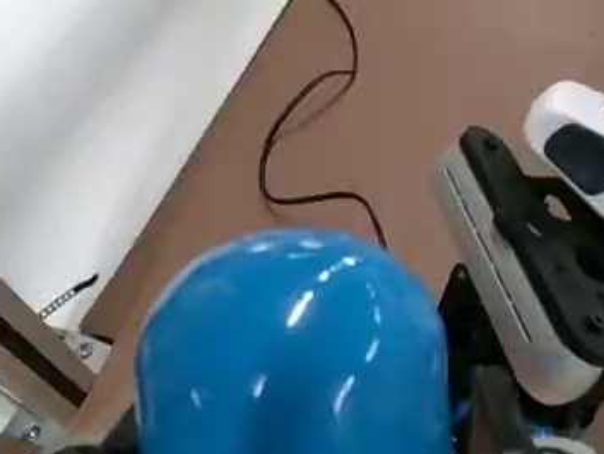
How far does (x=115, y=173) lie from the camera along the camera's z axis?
23.11 inches

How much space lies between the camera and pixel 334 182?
54.6 centimetres

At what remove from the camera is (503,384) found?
0.430 ft

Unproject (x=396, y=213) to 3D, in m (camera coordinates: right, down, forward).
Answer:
(0.075, -0.011, 0.522)

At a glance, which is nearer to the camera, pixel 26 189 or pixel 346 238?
pixel 346 238

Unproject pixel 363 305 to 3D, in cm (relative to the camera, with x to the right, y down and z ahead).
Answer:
(1.0, 1.3, 11.2)

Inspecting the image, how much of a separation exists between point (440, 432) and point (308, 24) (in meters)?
0.591

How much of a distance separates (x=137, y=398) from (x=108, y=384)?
0.376 m

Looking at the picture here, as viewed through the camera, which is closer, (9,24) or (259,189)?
(259,189)

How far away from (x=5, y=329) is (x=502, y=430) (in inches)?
12.88

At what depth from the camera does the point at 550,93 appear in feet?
0.889

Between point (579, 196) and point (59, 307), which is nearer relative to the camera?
point (579, 196)

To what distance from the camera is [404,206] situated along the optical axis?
1.718 ft

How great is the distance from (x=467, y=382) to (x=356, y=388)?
0.723 feet

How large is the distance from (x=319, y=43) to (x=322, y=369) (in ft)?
1.873

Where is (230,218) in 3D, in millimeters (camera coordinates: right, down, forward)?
(-56, -8, 542)

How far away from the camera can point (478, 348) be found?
0.315 metres

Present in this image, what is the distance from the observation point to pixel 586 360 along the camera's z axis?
20.1cm

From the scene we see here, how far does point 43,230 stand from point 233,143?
6.67 inches

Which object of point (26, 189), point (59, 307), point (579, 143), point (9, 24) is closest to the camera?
point (579, 143)

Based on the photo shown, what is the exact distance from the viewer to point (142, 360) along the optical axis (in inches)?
4.74

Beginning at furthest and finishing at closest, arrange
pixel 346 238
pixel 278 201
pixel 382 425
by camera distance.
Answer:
pixel 278 201 → pixel 346 238 → pixel 382 425

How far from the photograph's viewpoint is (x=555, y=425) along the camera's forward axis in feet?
0.959
